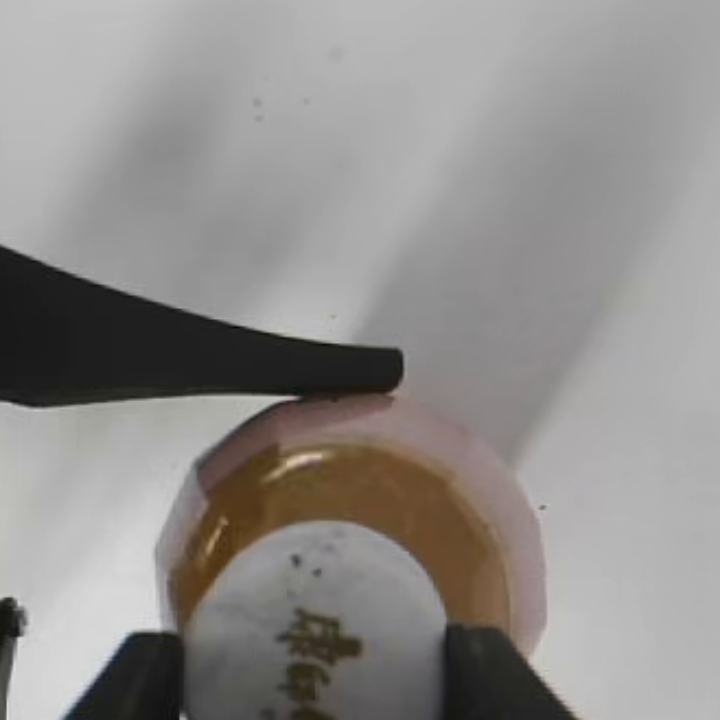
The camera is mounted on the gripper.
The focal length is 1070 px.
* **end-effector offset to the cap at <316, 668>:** left by 0.0 inches, up by 0.3 inches, back by 0.1 inches
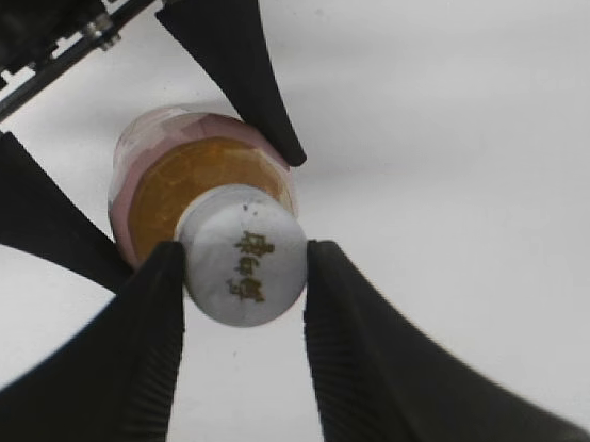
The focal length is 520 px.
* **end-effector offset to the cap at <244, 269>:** left by 0.0 inches, up by 0.2 inches, back by 0.1 inches
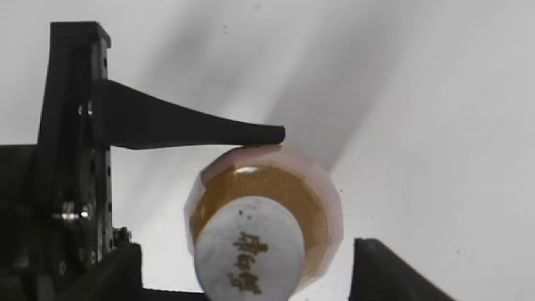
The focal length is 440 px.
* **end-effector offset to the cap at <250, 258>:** right by 0.0 inches, up by 0.3 inches, back by 0.1 inches
